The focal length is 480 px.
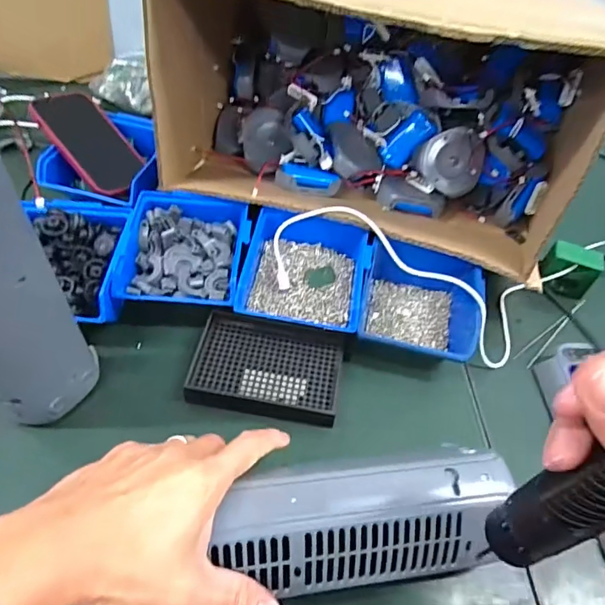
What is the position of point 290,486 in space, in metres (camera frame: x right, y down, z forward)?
(-0.008, 0.118, 0.309)

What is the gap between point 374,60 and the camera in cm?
56.6

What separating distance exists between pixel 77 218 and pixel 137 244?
6.1 cm

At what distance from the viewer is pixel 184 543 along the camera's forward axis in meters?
0.269

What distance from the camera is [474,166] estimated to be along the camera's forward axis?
1.825ft

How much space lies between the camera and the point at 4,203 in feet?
0.919

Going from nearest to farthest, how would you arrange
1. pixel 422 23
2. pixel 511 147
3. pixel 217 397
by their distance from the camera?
pixel 422 23
pixel 217 397
pixel 511 147

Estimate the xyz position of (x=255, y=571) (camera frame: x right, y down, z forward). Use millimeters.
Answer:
(-29, 168, 300)

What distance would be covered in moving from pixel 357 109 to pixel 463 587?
1.726 feet

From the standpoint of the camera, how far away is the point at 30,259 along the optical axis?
313 mm

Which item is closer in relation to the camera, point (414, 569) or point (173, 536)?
point (173, 536)

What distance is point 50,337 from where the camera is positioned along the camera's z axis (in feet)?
1.175

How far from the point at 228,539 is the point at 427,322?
30.0 centimetres

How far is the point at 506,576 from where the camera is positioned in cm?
36.1

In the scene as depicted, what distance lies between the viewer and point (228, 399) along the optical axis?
1.413ft

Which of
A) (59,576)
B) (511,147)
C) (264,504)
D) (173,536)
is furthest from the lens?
(511,147)

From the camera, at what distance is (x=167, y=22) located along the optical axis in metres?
0.452

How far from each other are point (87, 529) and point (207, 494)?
0.066 meters

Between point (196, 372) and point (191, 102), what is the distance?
31.5 centimetres

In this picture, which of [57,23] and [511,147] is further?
[57,23]

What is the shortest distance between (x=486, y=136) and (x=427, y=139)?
0.069 metres

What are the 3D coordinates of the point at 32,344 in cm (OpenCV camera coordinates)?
(-19.5, 3.1, 34.7)

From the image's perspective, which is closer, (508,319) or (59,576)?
(59,576)
